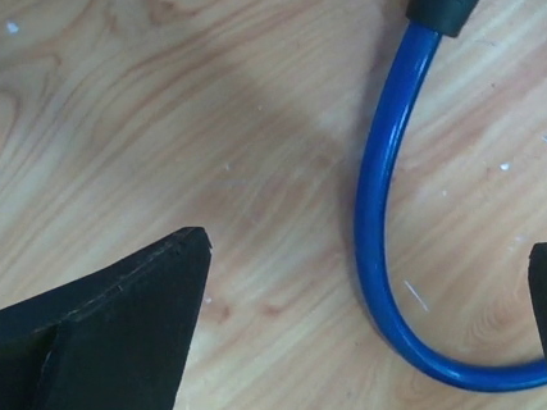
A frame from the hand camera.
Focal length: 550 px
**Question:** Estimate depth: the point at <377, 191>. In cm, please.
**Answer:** 20.5 centimetres

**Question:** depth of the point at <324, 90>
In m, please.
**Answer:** 0.198 metres

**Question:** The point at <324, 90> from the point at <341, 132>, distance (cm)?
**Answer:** 1.8 centimetres

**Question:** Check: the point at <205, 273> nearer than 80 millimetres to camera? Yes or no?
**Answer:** no

